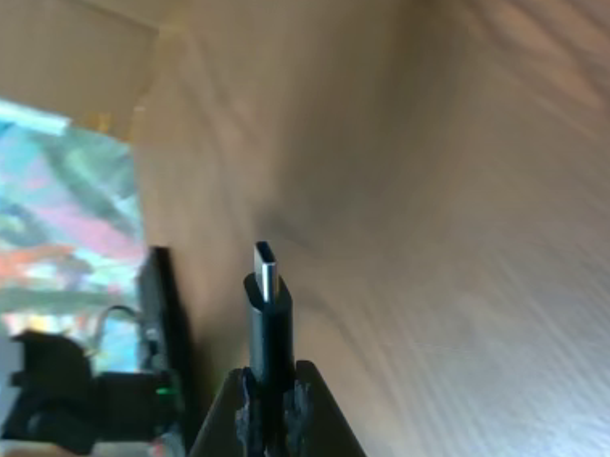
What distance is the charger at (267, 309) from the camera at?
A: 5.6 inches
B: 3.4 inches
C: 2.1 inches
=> B
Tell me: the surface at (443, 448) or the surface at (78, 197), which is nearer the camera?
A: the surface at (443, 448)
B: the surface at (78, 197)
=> A
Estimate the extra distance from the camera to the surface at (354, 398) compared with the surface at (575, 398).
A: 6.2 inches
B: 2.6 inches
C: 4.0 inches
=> C
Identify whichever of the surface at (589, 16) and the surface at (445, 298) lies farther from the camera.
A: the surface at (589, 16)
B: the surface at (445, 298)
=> B
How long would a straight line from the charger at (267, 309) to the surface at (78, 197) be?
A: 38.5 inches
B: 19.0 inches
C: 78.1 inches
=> A
